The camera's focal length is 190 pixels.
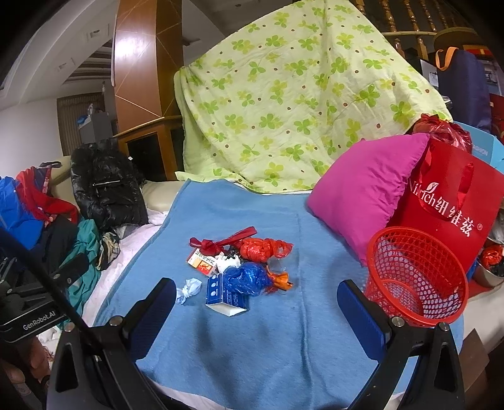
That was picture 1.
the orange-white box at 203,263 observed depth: 45.9 centimeters
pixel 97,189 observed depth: 64.6 centimeters
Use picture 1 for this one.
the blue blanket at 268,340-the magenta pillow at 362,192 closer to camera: the blue blanket
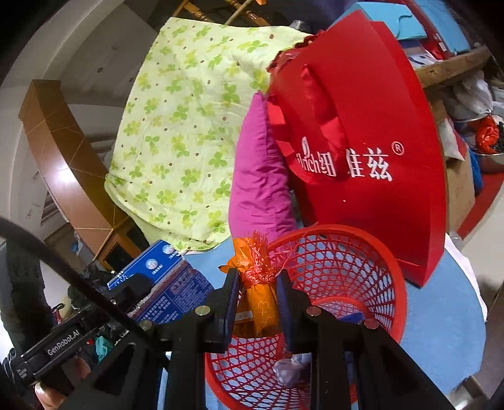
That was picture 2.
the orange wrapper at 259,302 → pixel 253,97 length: 36.3 centimeters
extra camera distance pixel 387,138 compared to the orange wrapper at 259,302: 5.3 centimeters
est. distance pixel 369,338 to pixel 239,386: 19.8 centimeters
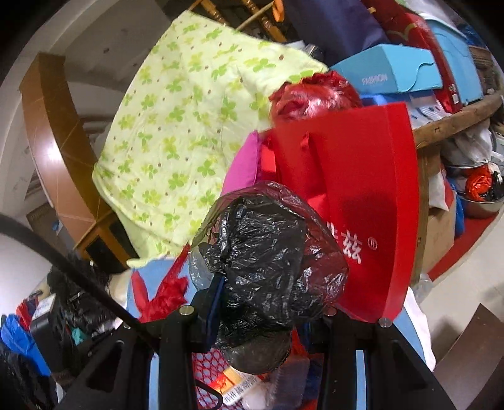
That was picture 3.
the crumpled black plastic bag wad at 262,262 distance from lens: 9.5 centimeters
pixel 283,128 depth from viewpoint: 24.7 centimeters
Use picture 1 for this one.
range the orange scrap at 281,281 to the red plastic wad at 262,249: 8.1 centimeters
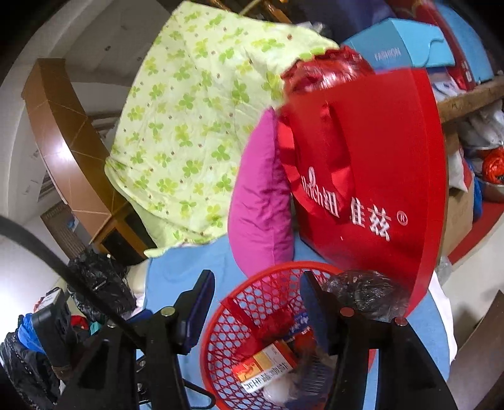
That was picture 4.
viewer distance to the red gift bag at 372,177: 16.9 centimeters
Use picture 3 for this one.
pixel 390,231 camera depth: 15.3 centimeters
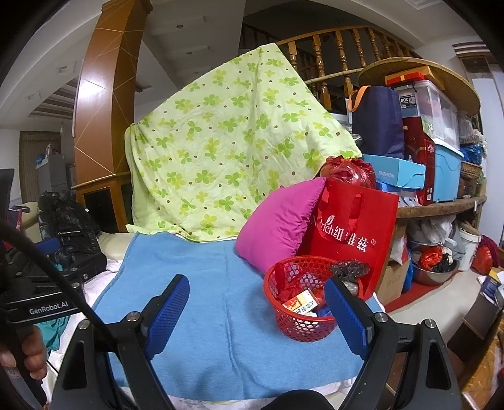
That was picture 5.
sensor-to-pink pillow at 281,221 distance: 65.0 centimeters
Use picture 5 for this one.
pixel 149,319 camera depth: 7.9 centimeters
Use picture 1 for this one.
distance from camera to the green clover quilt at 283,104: 96.2 centimeters
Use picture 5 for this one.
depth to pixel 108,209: 104.8 centimeters
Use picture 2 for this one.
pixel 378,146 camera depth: 16.8 centimeters
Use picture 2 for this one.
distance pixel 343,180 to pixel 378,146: 8.5 centimeters
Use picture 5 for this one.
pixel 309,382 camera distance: 29.2 centimeters
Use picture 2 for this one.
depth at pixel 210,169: 105.8 centimeters
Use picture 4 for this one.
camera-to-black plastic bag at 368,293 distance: 16.9 centimeters
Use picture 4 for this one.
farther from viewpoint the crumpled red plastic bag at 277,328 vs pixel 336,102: the crumpled red plastic bag at 277,328
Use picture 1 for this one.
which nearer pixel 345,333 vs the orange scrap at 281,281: pixel 345,333
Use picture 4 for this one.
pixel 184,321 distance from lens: 7.2 centimeters
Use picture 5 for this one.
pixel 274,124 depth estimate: 94.6 centimeters
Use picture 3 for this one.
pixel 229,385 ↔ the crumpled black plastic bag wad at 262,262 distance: 24.0 centimeters
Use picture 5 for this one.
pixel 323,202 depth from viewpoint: 60.6 centimeters
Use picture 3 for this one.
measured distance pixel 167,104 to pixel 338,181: 112.9 centimeters
